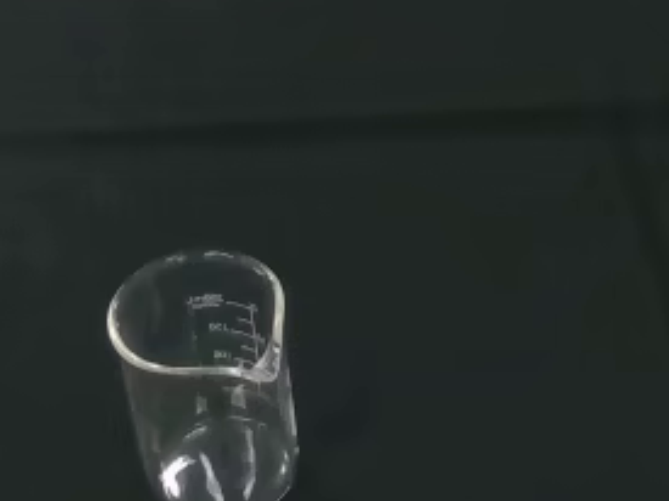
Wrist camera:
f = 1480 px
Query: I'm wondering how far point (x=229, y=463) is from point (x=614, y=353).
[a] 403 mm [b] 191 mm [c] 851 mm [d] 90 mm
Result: [b]
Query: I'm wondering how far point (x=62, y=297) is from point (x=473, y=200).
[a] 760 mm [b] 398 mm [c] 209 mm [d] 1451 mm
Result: [c]
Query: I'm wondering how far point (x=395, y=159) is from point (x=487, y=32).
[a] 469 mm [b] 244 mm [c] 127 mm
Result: [c]
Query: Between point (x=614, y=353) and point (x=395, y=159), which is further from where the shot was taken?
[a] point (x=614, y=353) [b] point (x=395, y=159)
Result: [b]
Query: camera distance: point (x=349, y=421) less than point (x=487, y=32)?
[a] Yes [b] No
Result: [a]
